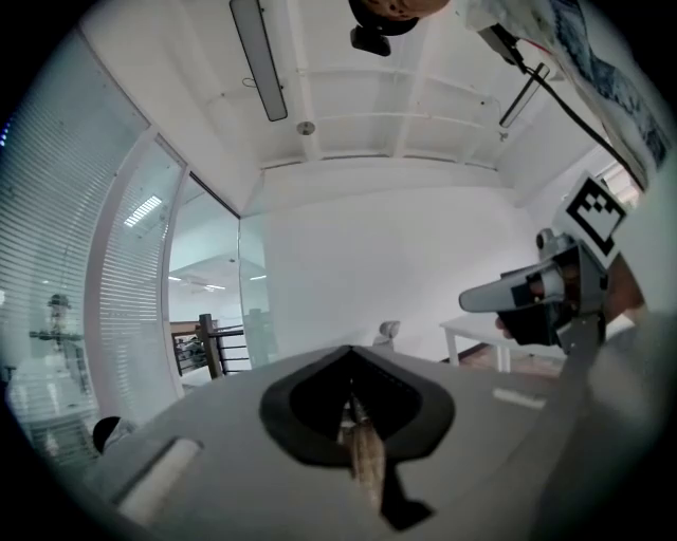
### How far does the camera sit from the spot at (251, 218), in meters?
1.81 m

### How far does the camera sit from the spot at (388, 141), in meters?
1.88 m

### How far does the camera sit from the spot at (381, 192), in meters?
1.94 m

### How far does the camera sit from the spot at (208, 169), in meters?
1.03 m

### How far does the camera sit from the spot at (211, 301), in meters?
2.95 m

